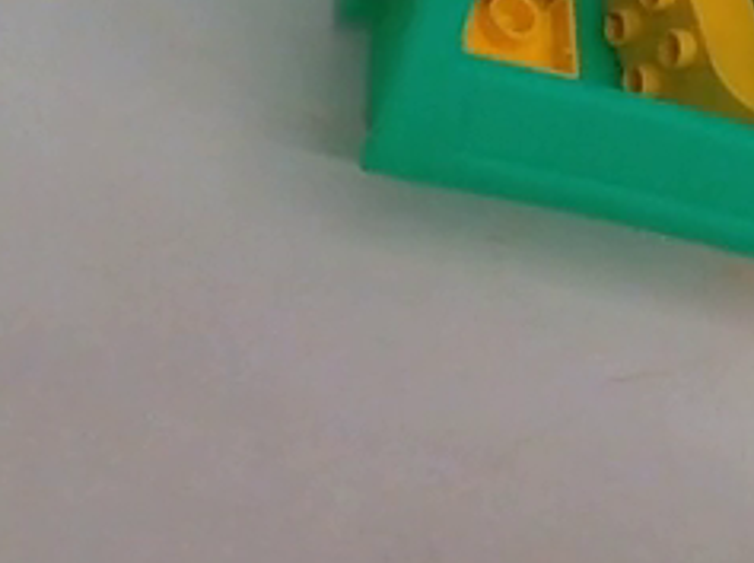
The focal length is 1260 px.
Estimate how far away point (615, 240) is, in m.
0.318
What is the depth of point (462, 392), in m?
0.291
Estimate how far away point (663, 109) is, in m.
0.273
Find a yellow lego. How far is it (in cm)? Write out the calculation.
Position in the image: (685, 30)
Edge pixels: (615, 50), (753, 2)
Size in the image = √((753 − 615)² + (50 − 2)²) = 146 px
Actual size ≈ 3.6 cm
Distance = focal length × actual size ÷ size in the image = 1260 × 3.6 ÷ 146 = 31.1 cm
